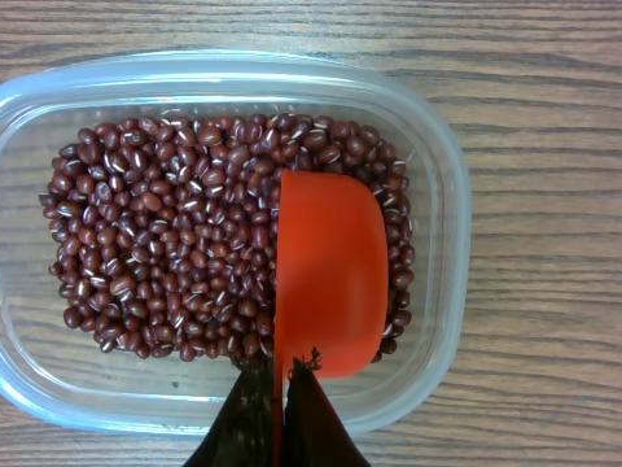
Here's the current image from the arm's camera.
Question: The small red-brown beans @ (175,247) is how far from the camera? Report lengths in centimetres. Roughly is fine. Just the number.
Answer: 16

Question: How far back from the lens is point (49,287)? Report lengths in centimetres. Roughly is fine. Just the number.
Answer: 20

Question: What's the 3D distance point (441,328) to the small red-brown beans @ (175,247)? Report lengths in centimetres. Roughly is fine. Just the number.
Answer: 10

Question: For point (36,257) and point (441,328), whose distance to the camera is larger?
Answer: point (36,257)

